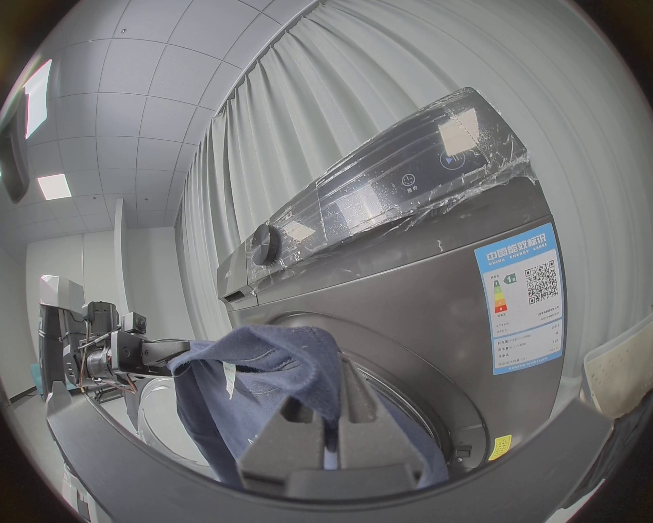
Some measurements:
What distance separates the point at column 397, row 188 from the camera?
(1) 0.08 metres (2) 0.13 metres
2
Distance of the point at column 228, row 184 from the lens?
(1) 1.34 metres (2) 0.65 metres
1
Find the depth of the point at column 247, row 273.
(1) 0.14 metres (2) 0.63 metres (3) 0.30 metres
3
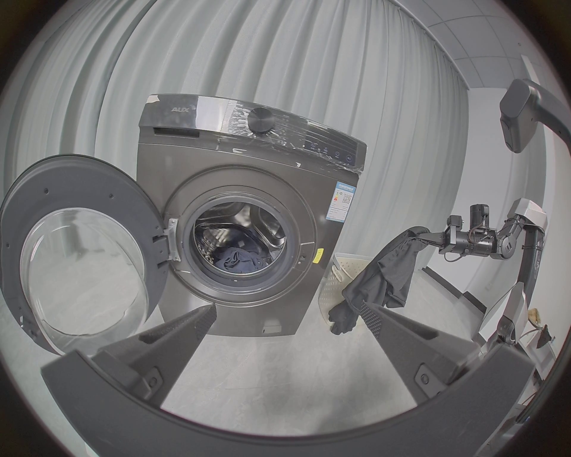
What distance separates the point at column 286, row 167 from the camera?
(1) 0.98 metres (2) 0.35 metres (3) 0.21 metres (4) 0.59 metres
2
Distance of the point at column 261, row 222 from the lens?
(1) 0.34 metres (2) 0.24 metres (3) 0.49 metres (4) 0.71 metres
4
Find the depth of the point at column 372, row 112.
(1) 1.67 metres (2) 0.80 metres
2
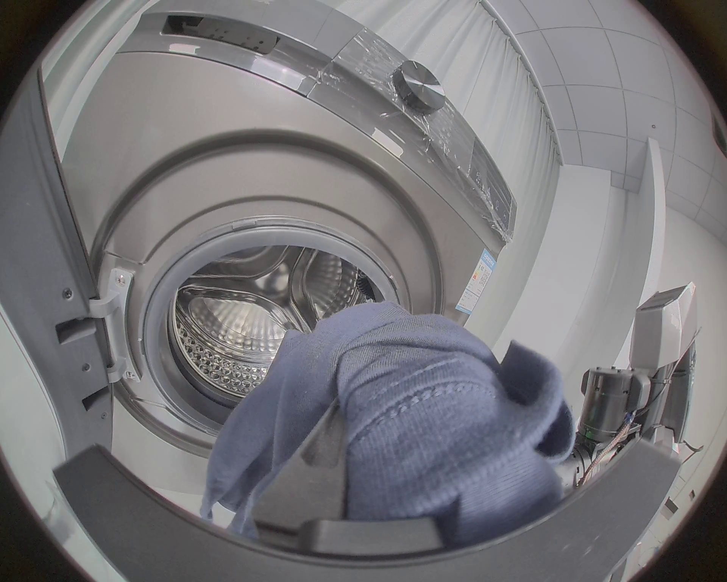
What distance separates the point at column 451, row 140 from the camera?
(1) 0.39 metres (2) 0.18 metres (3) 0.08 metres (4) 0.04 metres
2
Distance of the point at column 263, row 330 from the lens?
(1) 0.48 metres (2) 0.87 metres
1
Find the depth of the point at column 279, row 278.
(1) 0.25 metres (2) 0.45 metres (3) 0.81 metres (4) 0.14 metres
2
